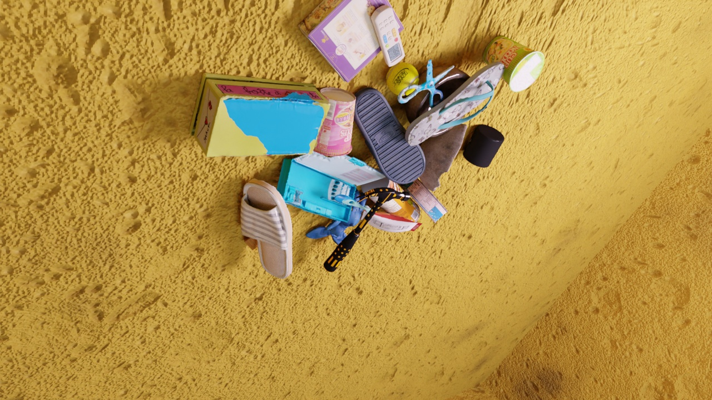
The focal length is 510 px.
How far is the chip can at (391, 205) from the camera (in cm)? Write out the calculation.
Opposite edges: (371, 181), (416, 221)
True size across the view ≈ 15.4 cm
Apparent size = √((416 − 371)² + (221 − 181)²) = 60 px
Distance = focal length × true size ÷ apparent size = 510 × 15.4 ÷ 60 = 130.9 cm
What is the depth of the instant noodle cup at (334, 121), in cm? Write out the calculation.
Opposite edges: (339, 88), (332, 156)
True size across the view ≈ 13.4 cm
Apparent size = √((339 − 332)² + (156 − 88)²) = 68 px
Distance = focal length × true size ÷ apparent size = 510 × 13.4 ÷ 68 = 100.5 cm
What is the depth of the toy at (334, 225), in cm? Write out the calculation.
Opposite edges: (348, 195), (315, 238)
True size across the view ≈ 13.5 cm
Apparent size = √((348 − 315)² + (238 − 195)²) = 54 px
Distance = focal length × true size ÷ apparent size = 510 × 13.5 ÷ 54 = 127.5 cm
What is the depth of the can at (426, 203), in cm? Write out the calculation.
Opposite edges: (411, 184), (441, 216)
True size across the view ≈ 11.7 cm
Apparent size = √((441 − 411)² + (216 − 184)²) = 44 px
Distance = focal length × true size ÷ apparent size = 510 × 11.7 ÷ 44 = 135.6 cm
